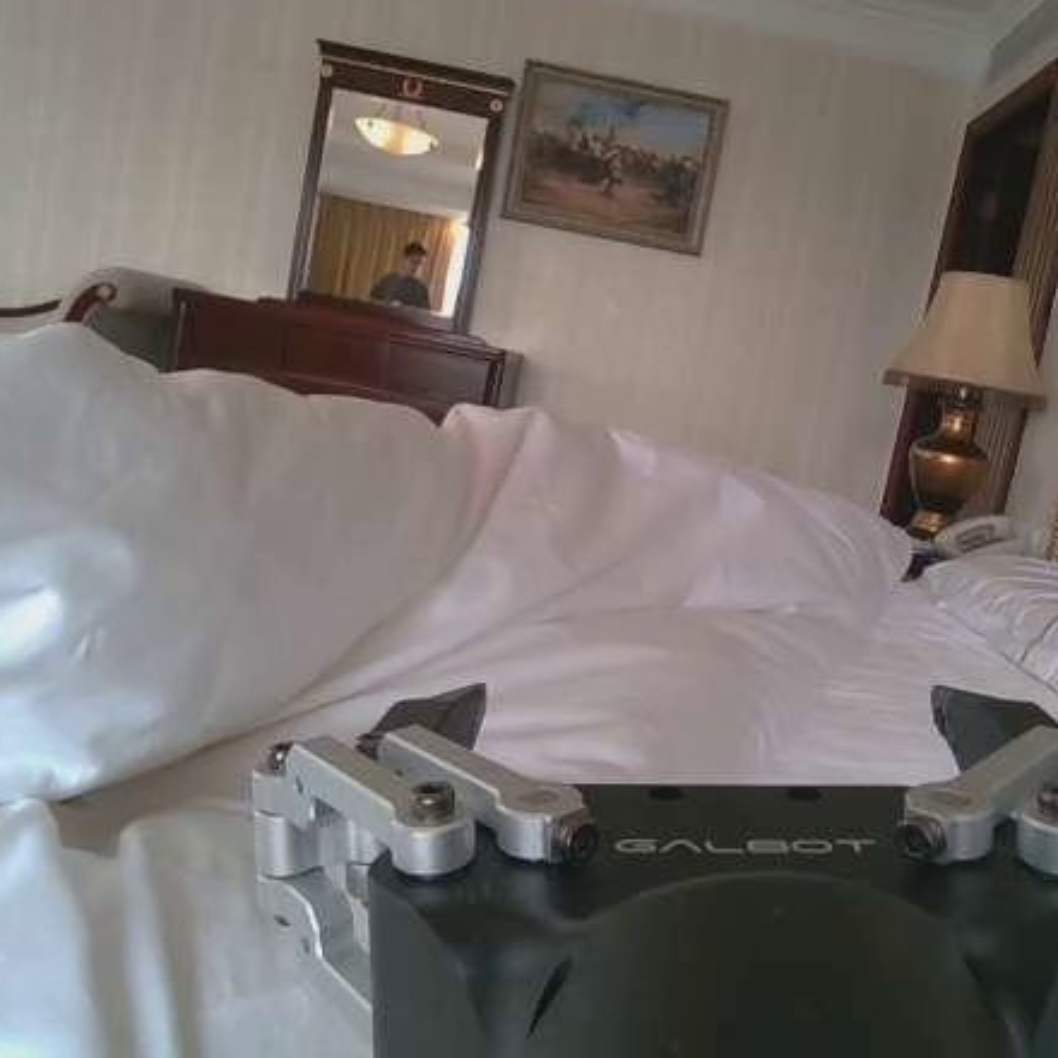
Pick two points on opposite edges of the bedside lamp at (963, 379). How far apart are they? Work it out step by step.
Actual span ≈ 58.2 cm
Opposite edges: (948, 272), (978, 487)
Apparent span = √((978 − 948)² + (487 − 272)²) = 217 px
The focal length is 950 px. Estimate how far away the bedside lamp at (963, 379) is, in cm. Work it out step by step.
Distance = focal length × actual span / apparent span = 950 × 58.2 / 217 = 254.8 cm
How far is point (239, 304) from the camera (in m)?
3.211
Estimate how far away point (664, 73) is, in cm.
362.8
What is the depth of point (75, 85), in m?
3.548
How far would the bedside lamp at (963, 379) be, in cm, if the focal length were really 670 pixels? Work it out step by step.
Distance = focal length × actual span / apparent span = 670 × 58.2 / 217 = 179.7 cm
